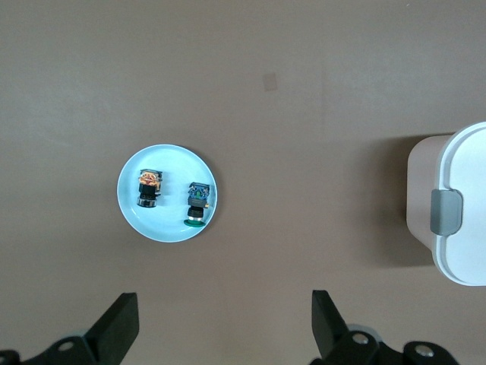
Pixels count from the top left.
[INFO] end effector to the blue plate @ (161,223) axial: 40.0 cm
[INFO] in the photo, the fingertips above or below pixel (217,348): above
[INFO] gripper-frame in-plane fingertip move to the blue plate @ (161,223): left by 15.2 cm, then down by 4.6 cm
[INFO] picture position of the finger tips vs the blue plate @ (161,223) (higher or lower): lower
